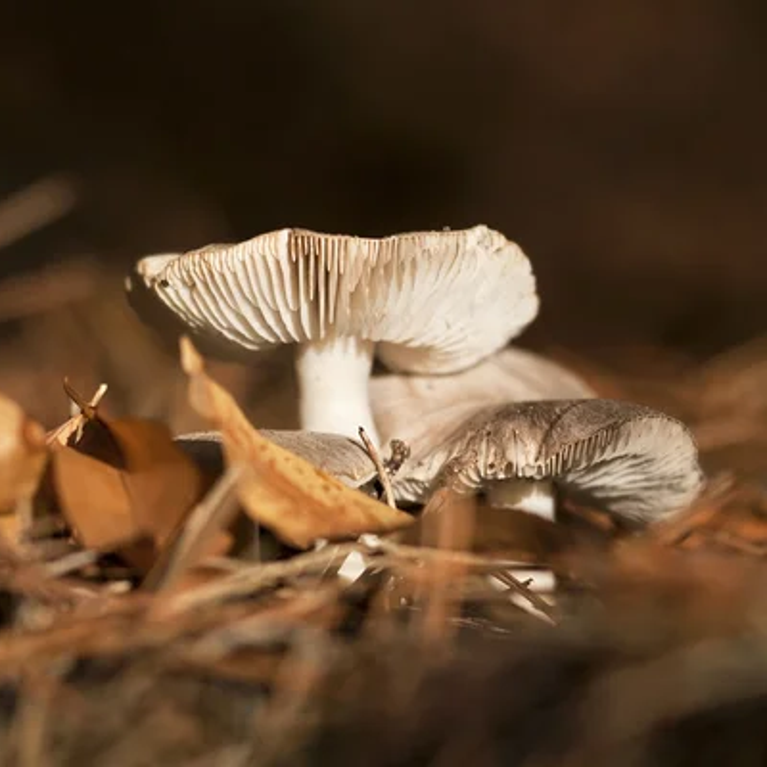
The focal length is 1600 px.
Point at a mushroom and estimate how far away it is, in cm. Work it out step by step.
Pixel: (348, 307)
Edge pixels: (133, 303), (535, 307)
Apparent size = √((535 − 133)² + (307 − 303)²) = 402 px
Real size ≈ 6.2 cm
Distance = focal length × real size ÷ apparent size = 1600 × 6.2 ÷ 402 = 24.7 cm
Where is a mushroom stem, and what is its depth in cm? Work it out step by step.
Pixel: (336, 386)
Edge pixels: (328, 338), (344, 434)
Apparent size = √((344 − 328)² + (434 − 338)²) = 97 px
Real size ≈ 1.6 cm
Distance = focal length × real size ÷ apparent size = 1600 × 1.6 ÷ 97 = 26.4 cm
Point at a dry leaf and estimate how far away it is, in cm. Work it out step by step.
Pixel: (284, 474)
Edge pixels: (181, 359), (359, 534)
Apparent size = √((359 − 181)² + (534 − 359)²) = 250 px
Real size ≈ 3.3 cm
Distance = focal length × real size ÷ apparent size = 1600 × 3.3 ÷ 250 = 21.1 cm
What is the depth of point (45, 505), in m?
0.220
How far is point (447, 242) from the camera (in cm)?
23.4
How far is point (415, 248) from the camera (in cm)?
23.3
